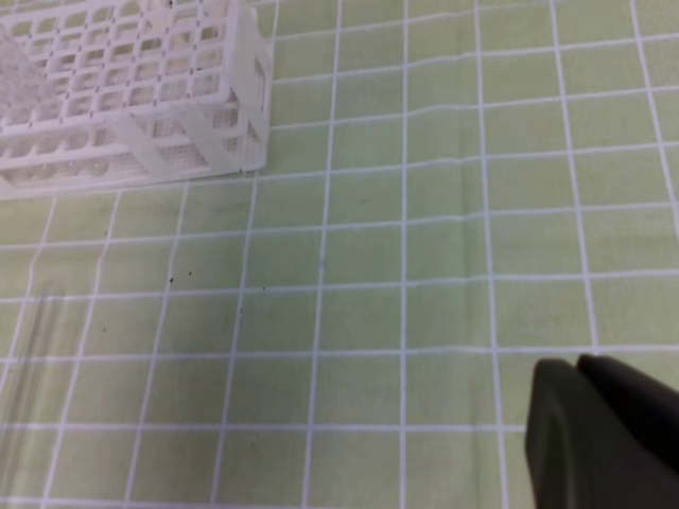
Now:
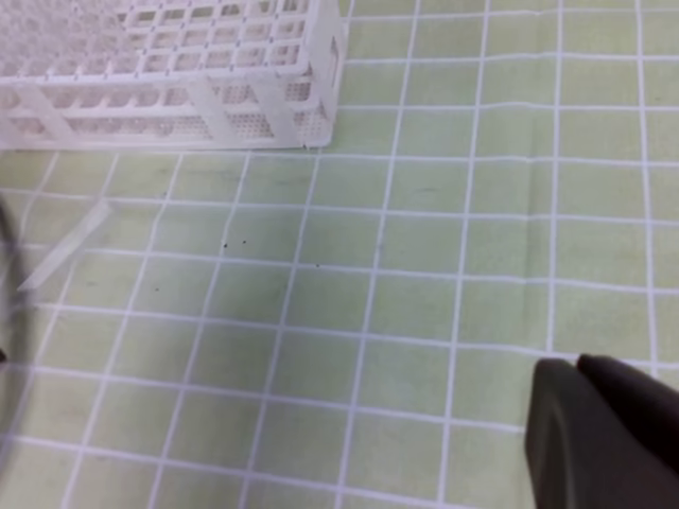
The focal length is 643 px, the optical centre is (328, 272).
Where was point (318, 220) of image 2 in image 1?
[260, 242]
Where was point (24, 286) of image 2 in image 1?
out of view
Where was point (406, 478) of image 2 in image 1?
[368, 491]
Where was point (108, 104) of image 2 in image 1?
[38, 151]
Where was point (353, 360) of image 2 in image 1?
[306, 378]
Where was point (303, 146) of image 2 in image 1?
[240, 171]
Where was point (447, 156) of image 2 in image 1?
[380, 165]
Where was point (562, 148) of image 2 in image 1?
[489, 146]
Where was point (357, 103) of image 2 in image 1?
[288, 122]
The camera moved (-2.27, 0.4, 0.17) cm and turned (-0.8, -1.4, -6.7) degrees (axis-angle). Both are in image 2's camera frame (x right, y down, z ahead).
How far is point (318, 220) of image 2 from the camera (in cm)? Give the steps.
In image 1: (260, 242)
Lens distortion: small
With the camera's turn undone = (260, 242) rotated by (0.8, 1.4, 6.7) degrees = (280, 226)
Disparity in x = 280 − 318 = -38 px
Pixels from centre = 280 − 328 = -48 px
Depth = (focal length × move right − pixels from centre × move ahead) ÷ disparity = (643 × (-2.27) − (-48) × 0.17) ÷ (-38) = (-1459.61 − (-8.16)) ÷ (-38) = -1451.45 ÷ (-38) = 38.2 cm
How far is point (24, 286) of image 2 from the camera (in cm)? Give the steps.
In image 1: out of view, so can't triangulate
Depth by eye ≈ 40.3 cm
